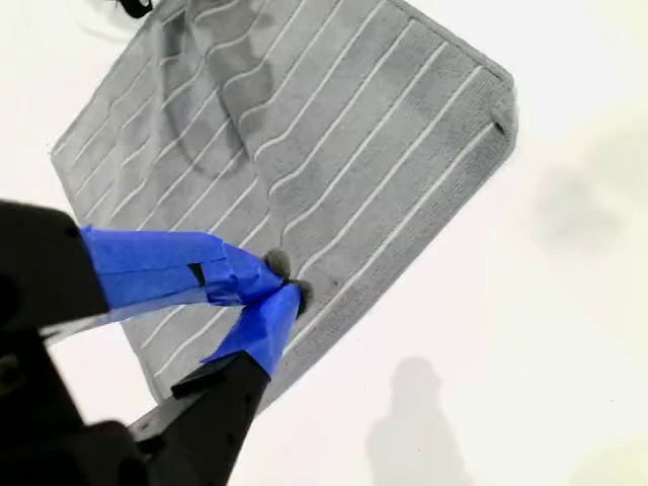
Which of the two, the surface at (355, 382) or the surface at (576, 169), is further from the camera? the surface at (355, 382)
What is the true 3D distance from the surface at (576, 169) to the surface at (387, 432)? 16.0 cm
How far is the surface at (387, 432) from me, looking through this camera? 24.0 cm
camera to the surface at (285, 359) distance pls 27.5 cm
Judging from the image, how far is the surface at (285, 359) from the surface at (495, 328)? 12.3 cm
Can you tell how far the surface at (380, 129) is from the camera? 26.7 cm
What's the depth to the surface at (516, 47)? 23.3 cm
